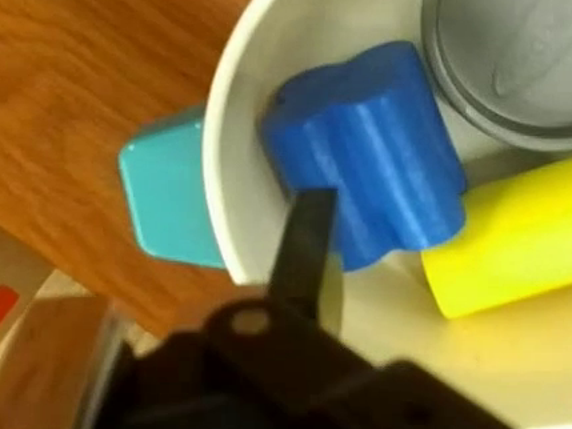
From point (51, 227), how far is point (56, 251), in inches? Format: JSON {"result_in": 0.3}
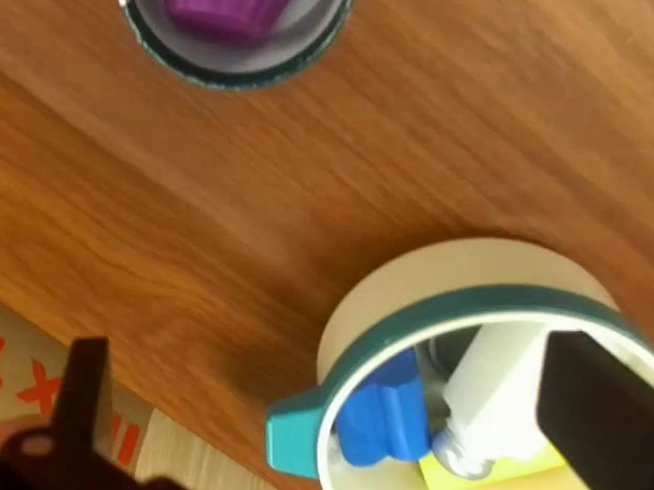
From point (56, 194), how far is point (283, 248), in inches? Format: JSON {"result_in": 3.7}
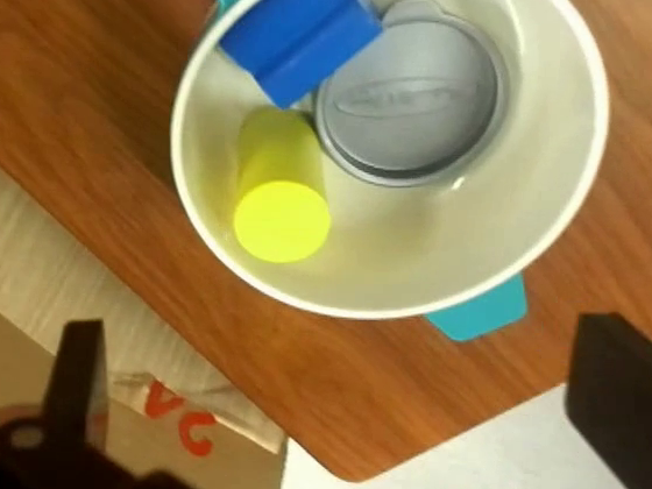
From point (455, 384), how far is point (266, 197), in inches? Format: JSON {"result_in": 6.6}
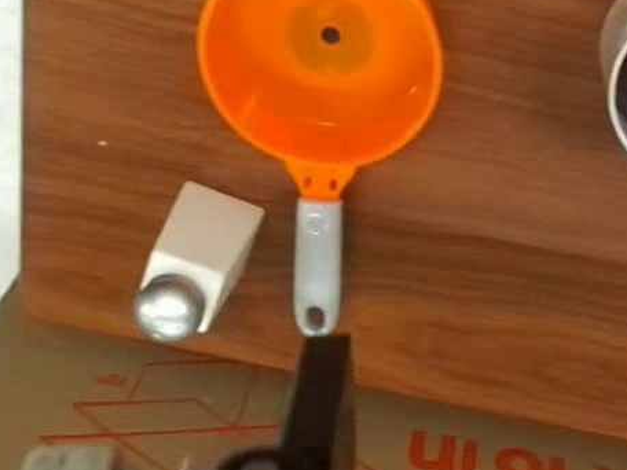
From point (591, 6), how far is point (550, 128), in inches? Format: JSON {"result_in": 2.0}
